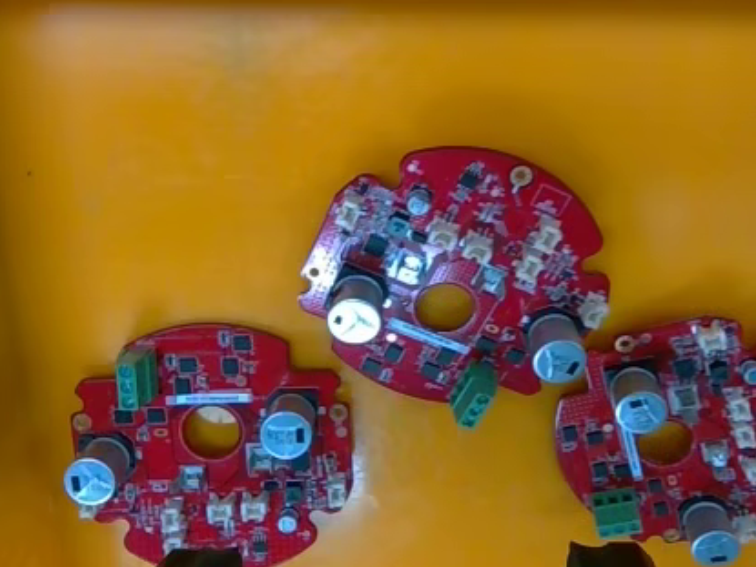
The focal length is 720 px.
Question: Give me the width of the metal cylinder @ (556, 350), please. Give it in m.
Answer: Probably around 0.016 metres.

